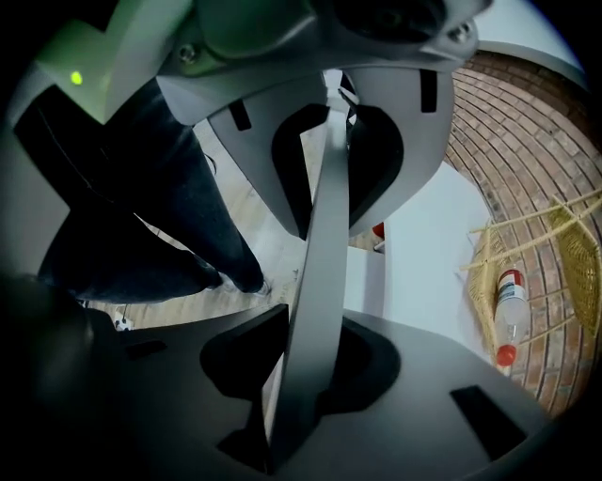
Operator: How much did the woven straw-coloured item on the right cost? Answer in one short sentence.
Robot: I can't tell its price from the photo.
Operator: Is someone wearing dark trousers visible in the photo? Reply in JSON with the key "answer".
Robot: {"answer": "yes"}
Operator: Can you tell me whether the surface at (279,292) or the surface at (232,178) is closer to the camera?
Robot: The surface at (279,292).
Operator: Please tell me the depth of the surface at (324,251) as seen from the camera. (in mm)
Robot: 70 mm.
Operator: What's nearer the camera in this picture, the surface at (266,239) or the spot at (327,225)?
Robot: The spot at (327,225).
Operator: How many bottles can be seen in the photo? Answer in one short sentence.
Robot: There is one bottle.
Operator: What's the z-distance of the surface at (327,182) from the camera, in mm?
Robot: 84 mm.
